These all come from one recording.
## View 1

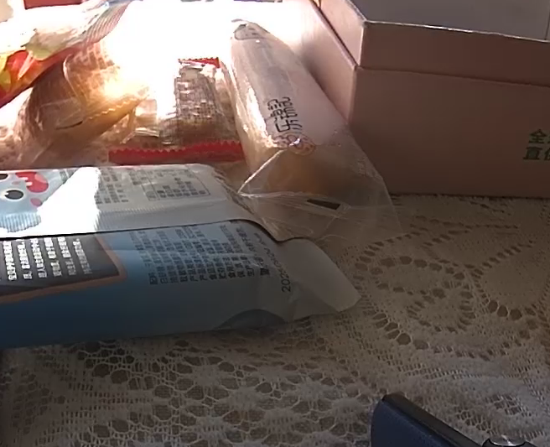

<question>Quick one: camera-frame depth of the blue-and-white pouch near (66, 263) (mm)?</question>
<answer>Approximately 161 mm.</answer>
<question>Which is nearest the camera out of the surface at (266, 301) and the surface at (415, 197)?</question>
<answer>The surface at (266, 301).</answer>
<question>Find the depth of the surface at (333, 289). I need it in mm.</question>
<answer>Approximately 189 mm.</answer>
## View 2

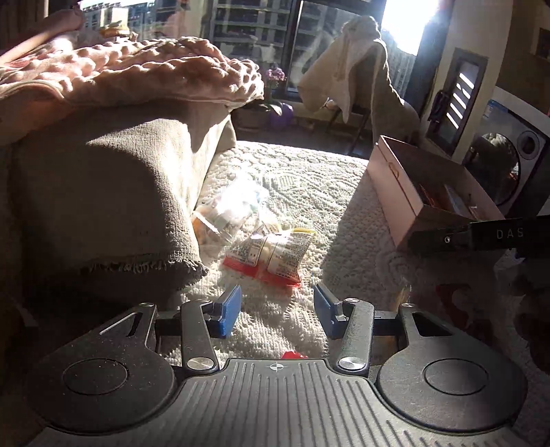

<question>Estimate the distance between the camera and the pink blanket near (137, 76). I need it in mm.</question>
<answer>Approximately 155 mm.</answer>
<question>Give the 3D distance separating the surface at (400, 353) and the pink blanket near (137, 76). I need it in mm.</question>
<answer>Approximately 232 mm.</answer>
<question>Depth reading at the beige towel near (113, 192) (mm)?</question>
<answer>Approximately 135 mm.</answer>
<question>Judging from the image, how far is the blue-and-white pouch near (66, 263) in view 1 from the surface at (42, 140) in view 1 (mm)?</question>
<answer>Approximately 97 mm.</answer>
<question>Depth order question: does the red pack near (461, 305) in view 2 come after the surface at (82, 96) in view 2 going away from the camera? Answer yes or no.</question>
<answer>Yes.</answer>
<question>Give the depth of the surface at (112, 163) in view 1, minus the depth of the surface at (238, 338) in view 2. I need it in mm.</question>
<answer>59 mm.</answer>
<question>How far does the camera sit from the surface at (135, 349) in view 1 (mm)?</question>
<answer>Approximately 164 mm.</answer>
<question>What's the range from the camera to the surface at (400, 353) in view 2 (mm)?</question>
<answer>Approximately 60 mm.</answer>
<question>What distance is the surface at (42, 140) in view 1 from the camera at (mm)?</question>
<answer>Approximately 238 mm.</answer>
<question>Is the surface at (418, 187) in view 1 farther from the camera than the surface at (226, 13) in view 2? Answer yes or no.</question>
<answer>No.</answer>
